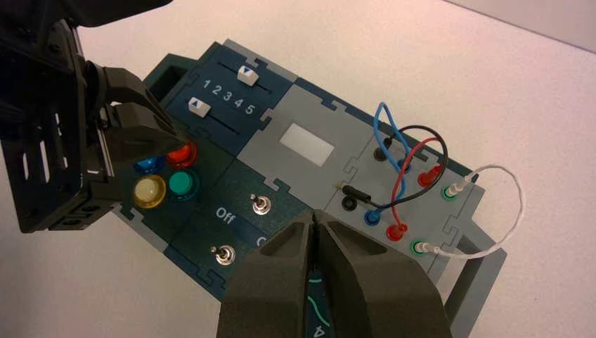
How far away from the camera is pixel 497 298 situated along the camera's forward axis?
28.2cm

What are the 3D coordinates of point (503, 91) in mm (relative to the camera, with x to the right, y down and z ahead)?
(253, -92, 362)

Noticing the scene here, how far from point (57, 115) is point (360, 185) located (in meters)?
0.22

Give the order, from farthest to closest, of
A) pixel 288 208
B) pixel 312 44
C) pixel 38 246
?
pixel 312 44, pixel 38 246, pixel 288 208

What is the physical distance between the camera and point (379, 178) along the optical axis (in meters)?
0.27

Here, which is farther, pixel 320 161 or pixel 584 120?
pixel 584 120

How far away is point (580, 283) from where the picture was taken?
28.2 centimetres

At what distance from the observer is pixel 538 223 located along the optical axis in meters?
0.30

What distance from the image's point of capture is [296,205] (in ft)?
0.89

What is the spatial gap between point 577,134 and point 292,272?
41.5cm

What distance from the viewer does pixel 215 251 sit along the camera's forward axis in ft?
0.87

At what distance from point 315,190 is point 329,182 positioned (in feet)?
0.05

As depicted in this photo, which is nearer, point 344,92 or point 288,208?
point 288,208

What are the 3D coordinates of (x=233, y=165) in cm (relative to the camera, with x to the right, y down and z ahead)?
(-6.1, -0.1, 29.0)

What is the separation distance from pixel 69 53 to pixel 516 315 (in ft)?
1.31

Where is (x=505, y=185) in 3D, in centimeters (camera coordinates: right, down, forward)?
(22.3, 2.0, 31.6)

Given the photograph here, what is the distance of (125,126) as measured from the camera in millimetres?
183

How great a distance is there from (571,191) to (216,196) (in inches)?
14.46

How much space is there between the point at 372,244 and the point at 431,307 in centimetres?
2.9

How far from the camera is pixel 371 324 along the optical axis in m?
0.07

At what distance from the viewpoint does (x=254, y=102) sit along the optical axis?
31.1cm

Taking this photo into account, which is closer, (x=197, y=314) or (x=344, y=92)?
(x=197, y=314)

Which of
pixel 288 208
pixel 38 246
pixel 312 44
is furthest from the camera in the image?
pixel 312 44
